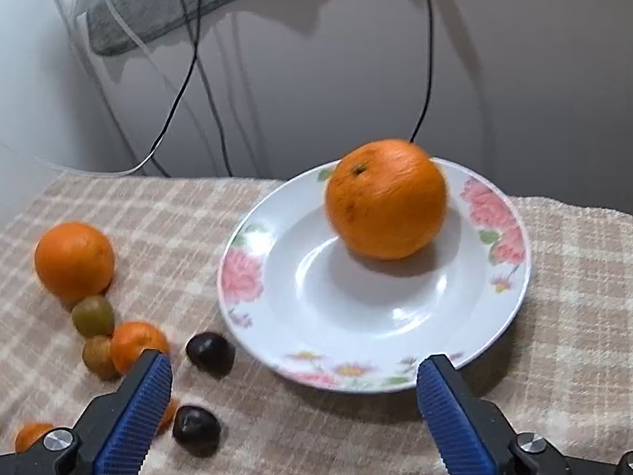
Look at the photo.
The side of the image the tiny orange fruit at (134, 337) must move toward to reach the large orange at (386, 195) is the right.
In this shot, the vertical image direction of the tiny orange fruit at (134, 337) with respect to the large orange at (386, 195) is down.
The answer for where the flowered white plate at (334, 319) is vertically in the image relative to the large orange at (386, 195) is down.
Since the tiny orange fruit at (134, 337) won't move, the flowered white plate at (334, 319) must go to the left in the image to meet it.
